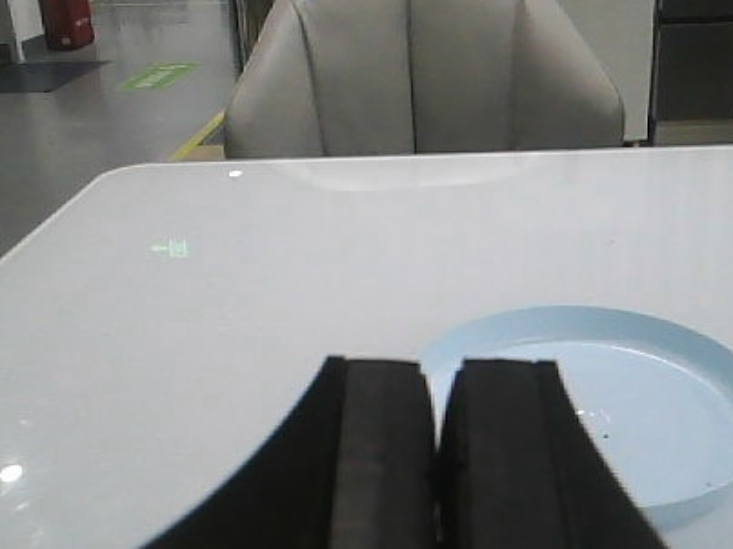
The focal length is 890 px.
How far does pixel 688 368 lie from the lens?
49.3 cm

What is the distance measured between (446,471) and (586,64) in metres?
1.048

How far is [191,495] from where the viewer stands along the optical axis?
42.9cm

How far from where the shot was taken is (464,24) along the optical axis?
114.3 cm

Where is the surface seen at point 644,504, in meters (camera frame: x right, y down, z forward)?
(0.123, 0.102, 0.394)

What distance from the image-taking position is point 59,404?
20.26 inches

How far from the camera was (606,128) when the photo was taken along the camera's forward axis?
1.052 metres

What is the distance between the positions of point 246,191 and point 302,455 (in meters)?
0.759

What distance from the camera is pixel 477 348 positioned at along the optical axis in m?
0.531

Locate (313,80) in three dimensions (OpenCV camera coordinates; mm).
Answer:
(-67, -246, 1131)

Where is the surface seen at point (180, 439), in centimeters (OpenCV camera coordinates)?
(-9.4, 8.4, 47.3)

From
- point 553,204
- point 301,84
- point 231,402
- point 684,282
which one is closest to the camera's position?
point 231,402

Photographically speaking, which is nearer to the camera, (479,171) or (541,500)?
(541,500)

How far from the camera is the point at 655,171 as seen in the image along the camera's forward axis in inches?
31.91

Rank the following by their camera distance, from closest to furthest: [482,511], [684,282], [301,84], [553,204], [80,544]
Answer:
[482,511] → [80,544] → [684,282] → [553,204] → [301,84]

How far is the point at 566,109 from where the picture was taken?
1078mm

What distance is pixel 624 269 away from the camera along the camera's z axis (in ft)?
2.040

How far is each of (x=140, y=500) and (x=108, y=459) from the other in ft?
0.140

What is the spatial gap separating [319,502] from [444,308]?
0.504m

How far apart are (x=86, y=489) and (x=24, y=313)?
22.4 centimetres

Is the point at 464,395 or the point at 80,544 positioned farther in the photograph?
the point at 80,544

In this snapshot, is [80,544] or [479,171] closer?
[80,544]

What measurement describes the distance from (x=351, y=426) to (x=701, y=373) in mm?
431
